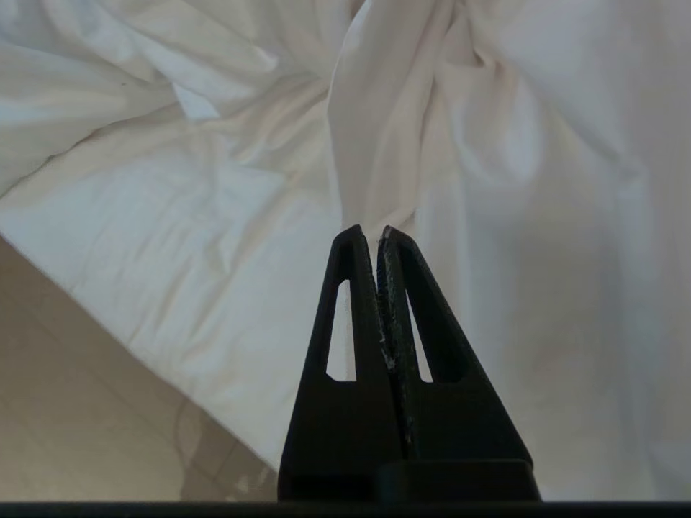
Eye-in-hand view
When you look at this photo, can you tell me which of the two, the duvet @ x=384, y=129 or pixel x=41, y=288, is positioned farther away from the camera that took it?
pixel x=41, y=288
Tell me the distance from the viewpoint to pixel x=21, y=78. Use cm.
around 39.6 centimeters
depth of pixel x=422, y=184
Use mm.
around 211 millimeters
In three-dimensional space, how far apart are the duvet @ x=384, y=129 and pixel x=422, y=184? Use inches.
around 1.2 inches
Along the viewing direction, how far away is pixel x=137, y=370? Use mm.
around 1089 millimeters
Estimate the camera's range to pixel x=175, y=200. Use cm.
around 41.8 centimeters
